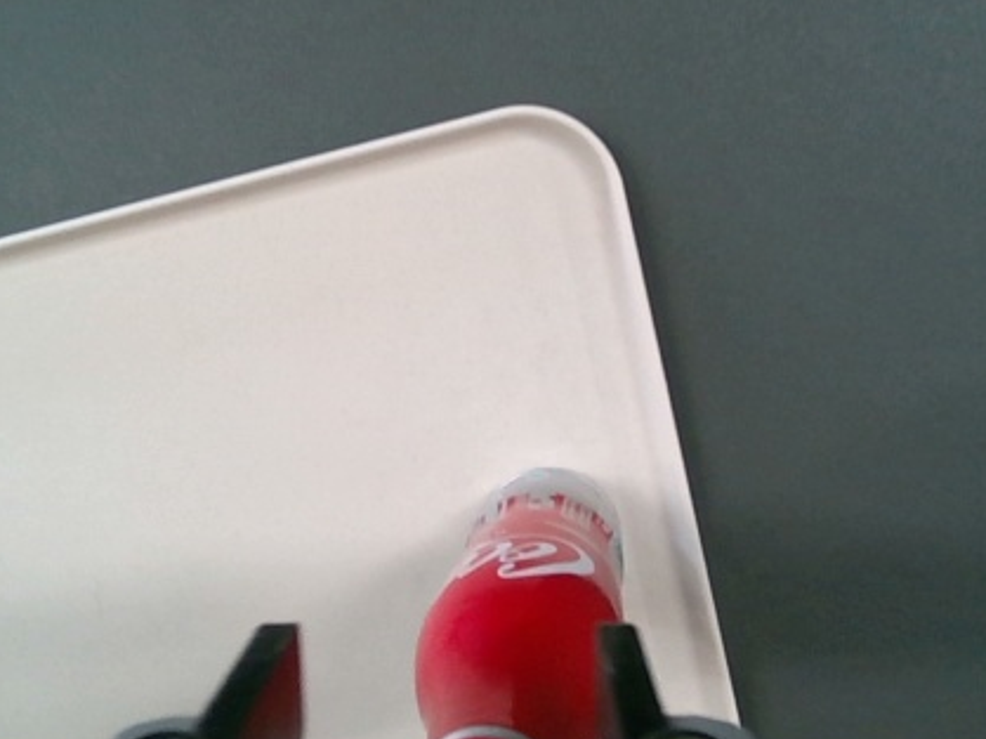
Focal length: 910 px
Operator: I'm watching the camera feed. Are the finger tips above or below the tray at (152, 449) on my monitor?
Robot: below
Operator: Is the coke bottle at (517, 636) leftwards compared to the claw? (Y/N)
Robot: N
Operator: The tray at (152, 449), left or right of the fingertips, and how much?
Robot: left: 0.116 m
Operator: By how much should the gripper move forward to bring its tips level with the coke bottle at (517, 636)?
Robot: about 0.038 m
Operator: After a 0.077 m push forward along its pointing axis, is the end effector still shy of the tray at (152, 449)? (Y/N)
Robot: Y
